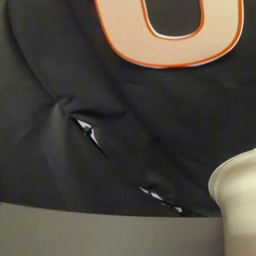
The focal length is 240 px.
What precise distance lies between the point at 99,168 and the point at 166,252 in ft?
2.080

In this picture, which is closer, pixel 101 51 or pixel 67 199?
pixel 101 51

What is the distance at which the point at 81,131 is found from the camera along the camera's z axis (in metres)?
0.802

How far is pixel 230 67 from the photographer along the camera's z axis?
42.3 centimetres

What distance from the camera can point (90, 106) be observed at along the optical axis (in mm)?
744

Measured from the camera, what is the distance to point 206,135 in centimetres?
54.9

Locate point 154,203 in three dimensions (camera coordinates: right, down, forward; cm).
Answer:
(8.1, 29.5, 79.1)

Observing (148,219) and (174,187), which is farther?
(174,187)

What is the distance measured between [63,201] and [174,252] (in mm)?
642

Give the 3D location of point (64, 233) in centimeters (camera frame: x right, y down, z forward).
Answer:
(-9.9, 13.9, 28.1)

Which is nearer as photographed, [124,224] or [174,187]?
[124,224]

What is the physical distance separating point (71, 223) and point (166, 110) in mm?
385

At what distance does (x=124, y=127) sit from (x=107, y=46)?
0.900 feet

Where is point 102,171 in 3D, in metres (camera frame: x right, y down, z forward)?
(-0.092, 0.160, 0.821)

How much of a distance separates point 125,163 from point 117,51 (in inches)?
15.67

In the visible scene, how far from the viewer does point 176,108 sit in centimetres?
56.0

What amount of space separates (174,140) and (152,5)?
0.388 metres

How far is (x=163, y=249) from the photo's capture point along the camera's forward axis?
0.204 metres

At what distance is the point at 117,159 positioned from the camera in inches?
30.65

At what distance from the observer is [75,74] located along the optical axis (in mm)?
685

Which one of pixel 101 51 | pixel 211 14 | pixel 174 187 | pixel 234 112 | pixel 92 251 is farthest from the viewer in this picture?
pixel 174 187

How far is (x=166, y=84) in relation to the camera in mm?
537

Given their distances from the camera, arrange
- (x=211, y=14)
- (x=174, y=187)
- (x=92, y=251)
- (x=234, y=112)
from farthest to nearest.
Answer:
(x=174, y=187) > (x=234, y=112) > (x=211, y=14) > (x=92, y=251)
